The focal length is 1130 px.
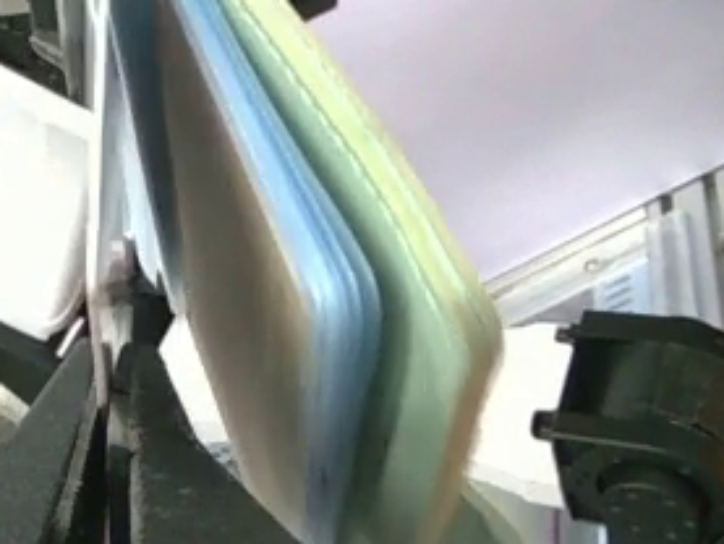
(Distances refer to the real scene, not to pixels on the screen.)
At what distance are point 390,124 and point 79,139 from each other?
15.57 inches

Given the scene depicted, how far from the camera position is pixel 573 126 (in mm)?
767

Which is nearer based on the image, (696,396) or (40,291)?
(696,396)

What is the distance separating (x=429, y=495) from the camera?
0.336 feet

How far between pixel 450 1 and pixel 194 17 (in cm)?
62.3

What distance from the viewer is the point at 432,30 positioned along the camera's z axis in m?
0.731

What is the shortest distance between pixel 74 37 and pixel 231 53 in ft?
0.280

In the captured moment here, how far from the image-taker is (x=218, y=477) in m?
0.098

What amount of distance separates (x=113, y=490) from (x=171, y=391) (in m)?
0.026

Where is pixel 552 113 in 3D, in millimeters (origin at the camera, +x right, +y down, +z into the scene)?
(120, -104, 762)

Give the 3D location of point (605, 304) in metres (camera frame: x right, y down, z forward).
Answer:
(0.149, 0.020, 0.755)

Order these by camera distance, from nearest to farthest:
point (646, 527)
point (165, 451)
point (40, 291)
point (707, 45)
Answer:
point (165, 451) < point (646, 527) < point (40, 291) < point (707, 45)

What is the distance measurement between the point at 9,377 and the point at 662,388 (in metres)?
0.293

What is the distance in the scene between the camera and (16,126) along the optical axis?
1.371ft

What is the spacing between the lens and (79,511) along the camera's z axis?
0.091 meters

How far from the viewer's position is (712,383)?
0.467m

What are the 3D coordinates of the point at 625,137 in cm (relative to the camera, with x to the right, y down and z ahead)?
(16.7, -8.8, 76.8)

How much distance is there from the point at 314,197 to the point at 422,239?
0.011 meters

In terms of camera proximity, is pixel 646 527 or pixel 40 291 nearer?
pixel 646 527

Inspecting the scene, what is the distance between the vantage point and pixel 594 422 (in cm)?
46.0

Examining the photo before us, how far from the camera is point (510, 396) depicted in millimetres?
489

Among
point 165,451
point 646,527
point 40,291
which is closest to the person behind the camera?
point 165,451
